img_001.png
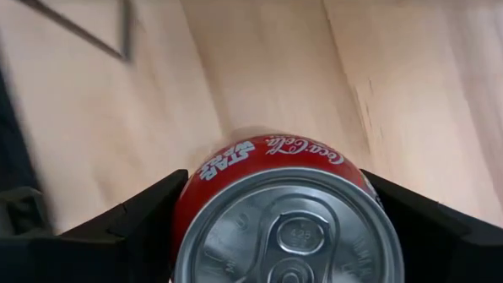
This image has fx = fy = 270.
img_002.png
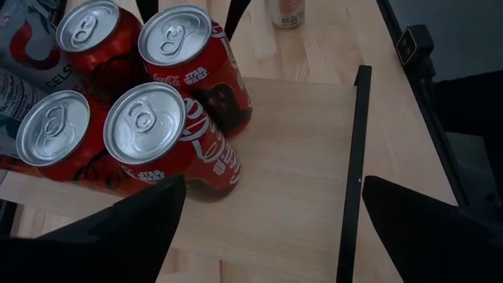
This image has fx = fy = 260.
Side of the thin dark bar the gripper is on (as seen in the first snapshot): right
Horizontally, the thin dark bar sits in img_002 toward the right.
